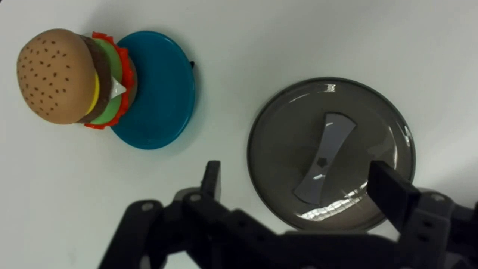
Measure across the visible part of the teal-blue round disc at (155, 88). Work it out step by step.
Real size ≈ 9.8 cm
Edge pixels: (151, 149), (159, 33)
Size in pixels = √((159 - 151)² + (149 - 33)²) = 116 px
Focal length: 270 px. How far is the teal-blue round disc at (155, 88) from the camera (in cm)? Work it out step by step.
Distance = focal length × real size / size in pixels = 270 × 9.8 / 116 = 22.8 cm
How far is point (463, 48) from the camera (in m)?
0.170
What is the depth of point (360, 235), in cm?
9.6
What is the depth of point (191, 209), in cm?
10.9
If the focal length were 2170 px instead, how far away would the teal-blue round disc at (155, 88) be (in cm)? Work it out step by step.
Distance = focal length × real size / size in pixels = 2170 × 9.8 / 116 = 183.3 cm
